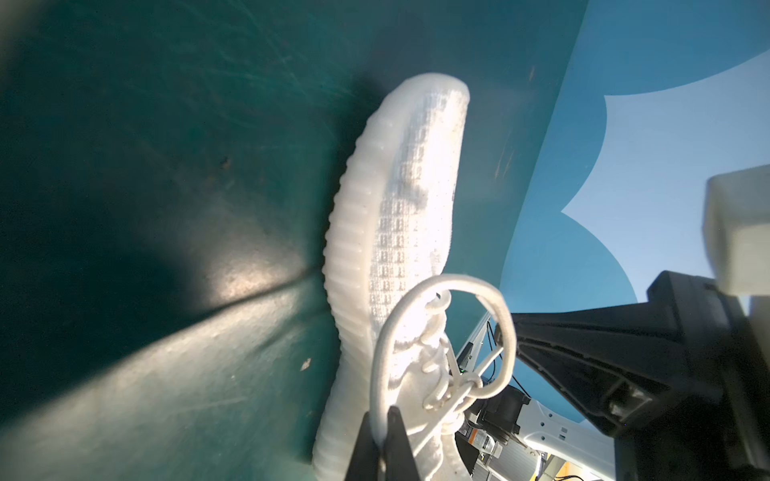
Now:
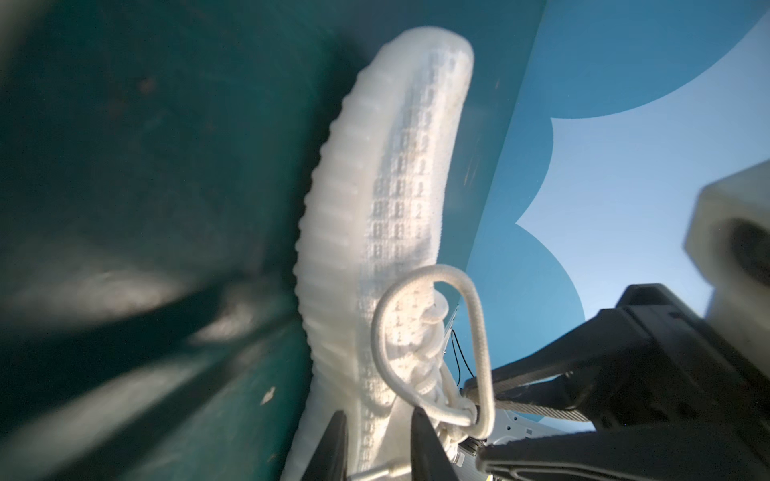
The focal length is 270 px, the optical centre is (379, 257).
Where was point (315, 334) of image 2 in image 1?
[341, 320]
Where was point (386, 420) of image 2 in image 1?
[397, 390]
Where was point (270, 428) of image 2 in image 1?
[308, 389]
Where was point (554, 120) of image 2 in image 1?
[607, 98]
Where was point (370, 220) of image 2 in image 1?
[378, 232]
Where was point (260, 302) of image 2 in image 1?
[299, 294]
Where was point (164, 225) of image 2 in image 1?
[236, 246]
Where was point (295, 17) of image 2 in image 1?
[318, 90]
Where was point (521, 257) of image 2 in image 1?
[565, 248]
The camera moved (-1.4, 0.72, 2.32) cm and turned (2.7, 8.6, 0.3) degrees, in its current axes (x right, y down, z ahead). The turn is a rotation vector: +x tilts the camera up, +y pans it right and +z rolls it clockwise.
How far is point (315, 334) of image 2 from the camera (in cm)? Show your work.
Match in image 1: (341, 320)
Lens distortion: small
With the camera's turn undone = (341, 320) rotated by (-2.7, -8.6, -0.3) degrees = (298, 336)
Shift in x = 298 − 315 = -17 px
Pixels from centre = 298 − 379 = -81 px
Depth = (focal length × move right − pixels from centre × move ahead) / shift = (270 × (-1.4) − (-81) × 2.32) / (-17) = (-378 − (-187.92)) / (-17) = -190.08 / (-17) = 11.2 cm
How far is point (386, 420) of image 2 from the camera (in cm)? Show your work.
Match in image 1: (397, 390)
Lens distortion: small, but non-square pixels can throw off triangulation
Depth ≈ 11.0 cm
